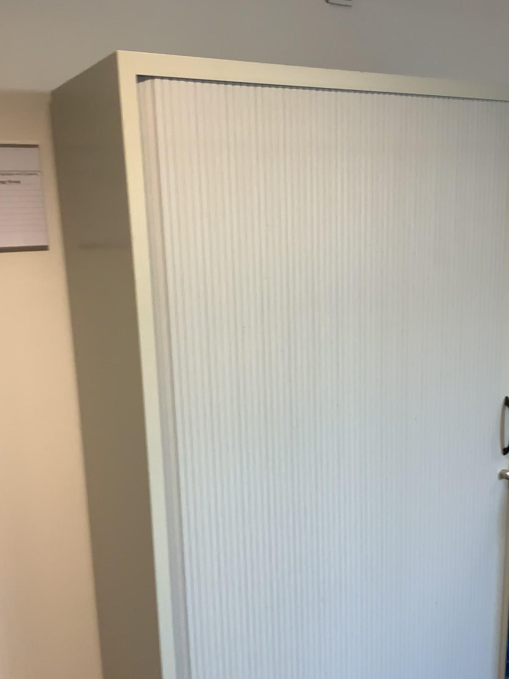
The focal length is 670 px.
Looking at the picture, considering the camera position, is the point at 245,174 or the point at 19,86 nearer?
the point at 245,174

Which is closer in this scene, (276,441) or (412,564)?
(276,441)

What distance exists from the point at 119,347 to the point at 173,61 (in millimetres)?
508

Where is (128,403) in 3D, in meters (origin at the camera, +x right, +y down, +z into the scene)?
(-0.23, 0.12, 1.26)

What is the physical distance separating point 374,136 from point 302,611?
1.01 m

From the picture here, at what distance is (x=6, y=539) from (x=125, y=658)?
375 mm

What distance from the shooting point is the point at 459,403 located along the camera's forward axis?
5.28 ft

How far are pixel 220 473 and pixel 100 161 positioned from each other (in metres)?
0.62

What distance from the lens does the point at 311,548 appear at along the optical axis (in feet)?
4.73

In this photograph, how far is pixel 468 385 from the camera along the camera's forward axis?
1618 mm

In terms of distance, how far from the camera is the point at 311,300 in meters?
1.34

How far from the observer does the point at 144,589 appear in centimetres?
128

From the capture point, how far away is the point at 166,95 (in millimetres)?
1126

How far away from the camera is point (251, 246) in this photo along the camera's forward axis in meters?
1.26

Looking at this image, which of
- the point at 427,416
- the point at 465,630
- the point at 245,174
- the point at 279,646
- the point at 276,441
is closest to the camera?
the point at 245,174

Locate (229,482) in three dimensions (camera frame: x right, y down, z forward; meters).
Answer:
(-0.05, 0.28, 1.31)

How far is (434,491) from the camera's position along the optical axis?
161 cm

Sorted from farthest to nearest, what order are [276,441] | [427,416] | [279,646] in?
[427,416], [279,646], [276,441]

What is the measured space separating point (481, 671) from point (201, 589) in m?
0.98

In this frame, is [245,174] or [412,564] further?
[412,564]

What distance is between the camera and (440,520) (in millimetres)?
1643

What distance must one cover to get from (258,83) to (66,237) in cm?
55

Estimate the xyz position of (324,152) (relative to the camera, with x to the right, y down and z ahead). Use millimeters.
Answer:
(134, -362, 1303)
